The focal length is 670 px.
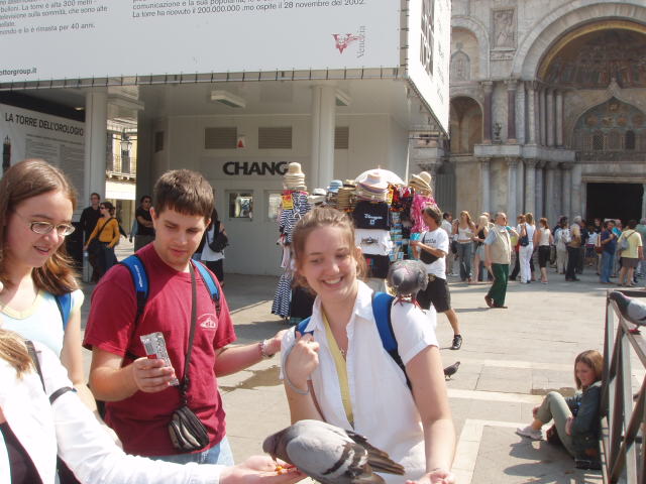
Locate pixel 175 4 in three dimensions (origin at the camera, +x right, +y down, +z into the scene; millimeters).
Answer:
(-2679, -4307, 12070)

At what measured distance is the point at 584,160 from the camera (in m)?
33.9

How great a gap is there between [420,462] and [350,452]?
75cm

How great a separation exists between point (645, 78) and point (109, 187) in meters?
32.6

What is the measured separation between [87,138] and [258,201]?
4.36 m

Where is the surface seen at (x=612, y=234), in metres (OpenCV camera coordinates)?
(8.36, -0.22, 19.25)

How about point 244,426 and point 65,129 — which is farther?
point 65,129

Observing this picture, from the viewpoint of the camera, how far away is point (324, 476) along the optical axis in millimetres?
1548

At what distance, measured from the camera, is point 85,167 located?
14.9 meters

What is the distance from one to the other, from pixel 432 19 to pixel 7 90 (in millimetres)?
8919

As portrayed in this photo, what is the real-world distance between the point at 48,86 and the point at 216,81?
12.3 ft

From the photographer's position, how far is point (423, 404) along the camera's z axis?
7.13 ft

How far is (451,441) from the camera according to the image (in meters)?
2.11

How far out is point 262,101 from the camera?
49.8 feet

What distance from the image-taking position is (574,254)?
2020 cm

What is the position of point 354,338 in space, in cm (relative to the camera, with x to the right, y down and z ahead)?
(11, 33, 229)

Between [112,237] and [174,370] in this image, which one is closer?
[174,370]

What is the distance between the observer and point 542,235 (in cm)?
2036

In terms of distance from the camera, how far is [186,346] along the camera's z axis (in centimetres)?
266

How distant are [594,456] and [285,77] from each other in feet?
28.8

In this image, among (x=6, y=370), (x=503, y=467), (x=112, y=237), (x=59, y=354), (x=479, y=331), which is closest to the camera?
(x=6, y=370)

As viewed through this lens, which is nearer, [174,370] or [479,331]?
[174,370]

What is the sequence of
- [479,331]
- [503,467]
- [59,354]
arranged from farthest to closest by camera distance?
[479,331], [503,467], [59,354]
